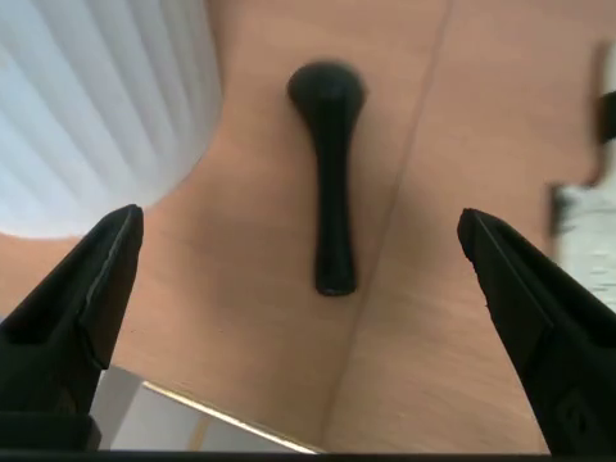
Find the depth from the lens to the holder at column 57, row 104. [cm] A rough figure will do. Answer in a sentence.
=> The range from the camera to the holder at column 57, row 104 is 13 cm.
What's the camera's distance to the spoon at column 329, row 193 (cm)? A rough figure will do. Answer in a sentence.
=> Measured from the camera, the spoon at column 329, row 193 is 21 cm away.
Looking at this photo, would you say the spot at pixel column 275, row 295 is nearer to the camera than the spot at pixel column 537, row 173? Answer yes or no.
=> Yes
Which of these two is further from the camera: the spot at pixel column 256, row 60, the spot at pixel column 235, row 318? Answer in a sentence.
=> Ranking the spot at pixel column 256, row 60 and the spot at pixel column 235, row 318 by depth, the farther comes out as the spot at pixel column 256, row 60.
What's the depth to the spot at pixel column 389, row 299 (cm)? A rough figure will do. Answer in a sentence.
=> Seen from the camera, the spot at pixel column 389, row 299 lies at a depth of 22 cm.
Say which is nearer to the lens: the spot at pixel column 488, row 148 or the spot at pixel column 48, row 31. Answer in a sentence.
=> When the spot at pixel column 488, row 148 and the spot at pixel column 48, row 31 are compared by distance to the camera, the closer is the spot at pixel column 48, row 31.
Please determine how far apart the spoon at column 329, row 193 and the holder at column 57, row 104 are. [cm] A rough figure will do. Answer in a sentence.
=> The holder at column 57, row 104 lies at a distance from the spoon at column 329, row 193 of about 13 cm.
